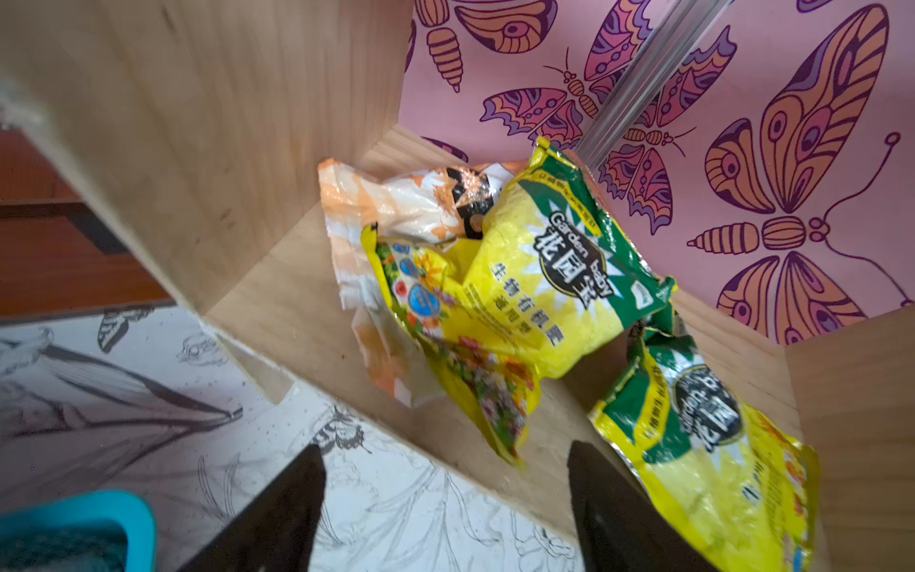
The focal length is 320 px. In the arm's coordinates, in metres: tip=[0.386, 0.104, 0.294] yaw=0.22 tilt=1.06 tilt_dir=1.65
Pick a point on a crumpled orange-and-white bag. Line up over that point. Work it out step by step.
Crumpled orange-and-white bag: pixel (391, 208)
Spot straight below the gripper: (380, 494)
Offset right in the picture ≈ -0.028 m (measured parallel to the ground, though from here the point appears right of the landing spot)
Offset up in the picture ≈ 0.119 m
Picture right, in the arm's axes = (cos(yaw), sin(yaw)) = (cos(0.22), sin(0.22)) = (0.976, 0.218)
Picture up, in the arm's axes = (-sin(yaw), cos(yaw)) = (-0.218, 0.976)
Move = offset right · picture right + offset up · picture up = -0.028 · (0.976, 0.218) + 0.119 · (-0.218, 0.976) = (-0.053, 0.110) m
Target = tip + move = (0.386, 0.104) + (-0.053, 0.110) = (0.333, 0.214) m
Distance to move = √((-0.053)² + 0.110²) = 0.122 m
Already lined up (within 0.02 m)? 0.122 ≥ 0.02, so no
